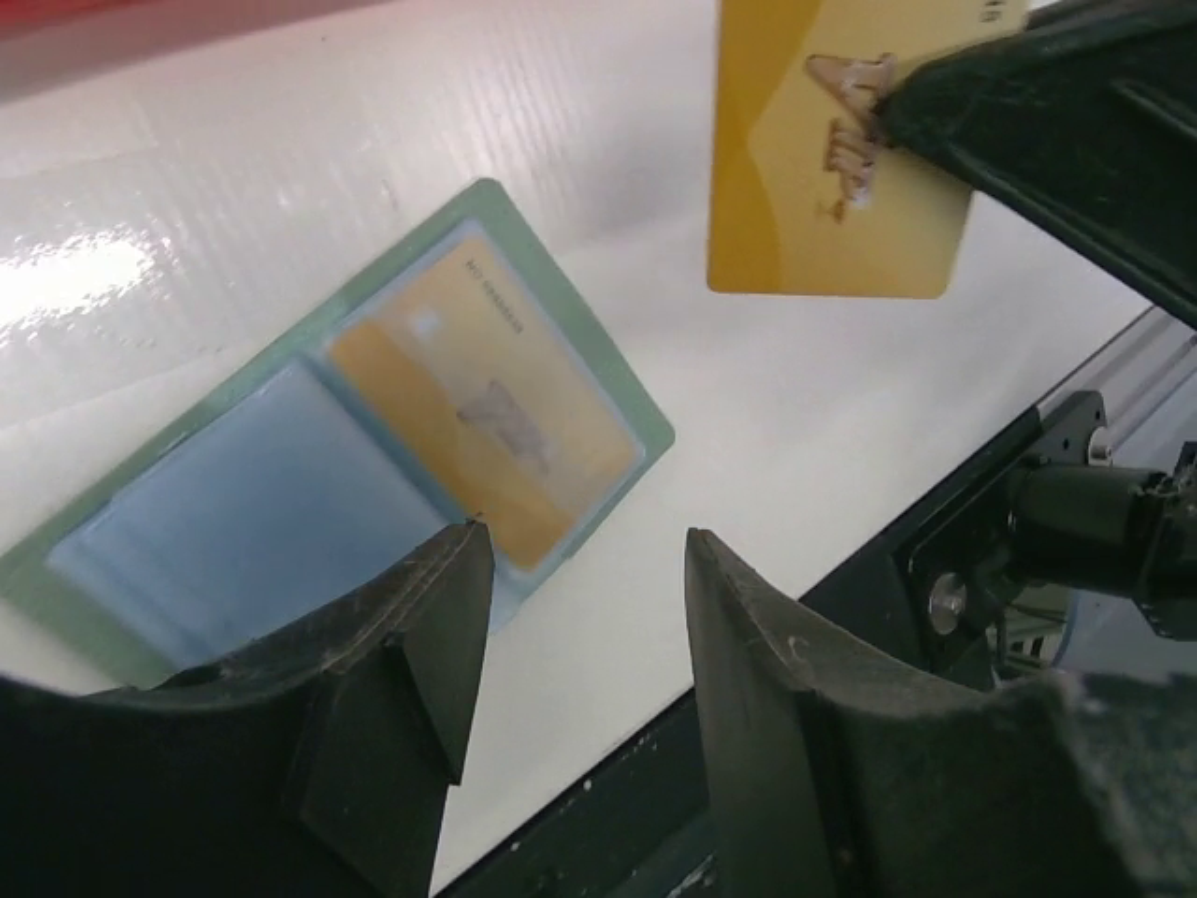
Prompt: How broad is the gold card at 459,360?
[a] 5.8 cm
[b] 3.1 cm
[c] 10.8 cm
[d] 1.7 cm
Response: a

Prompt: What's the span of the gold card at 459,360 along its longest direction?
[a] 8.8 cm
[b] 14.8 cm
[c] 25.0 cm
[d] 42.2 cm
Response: a

